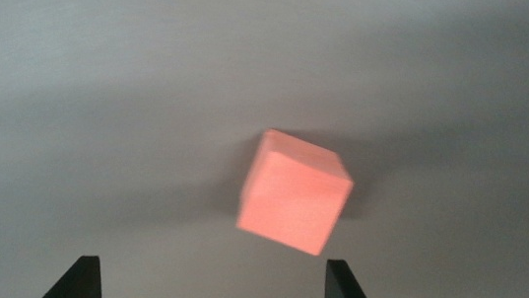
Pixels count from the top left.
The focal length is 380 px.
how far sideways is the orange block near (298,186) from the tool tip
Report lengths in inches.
2.0 inches to the right
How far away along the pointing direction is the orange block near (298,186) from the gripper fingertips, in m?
~0.091 meters
